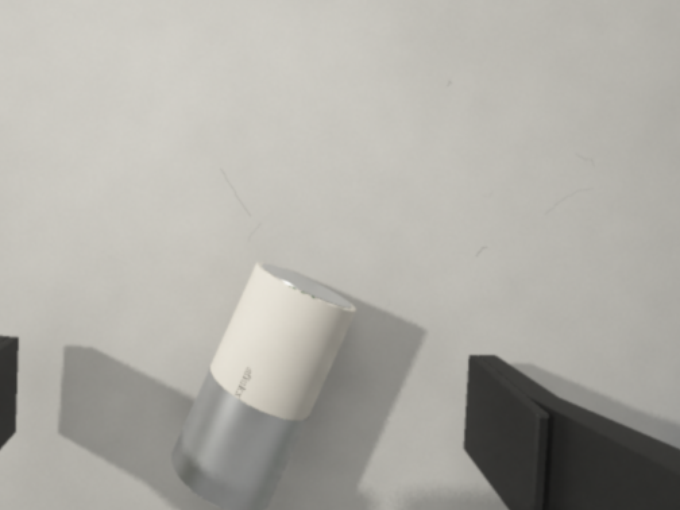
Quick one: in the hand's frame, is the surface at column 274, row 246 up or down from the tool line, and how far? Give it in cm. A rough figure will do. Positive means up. 3
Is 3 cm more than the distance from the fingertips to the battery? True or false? True.
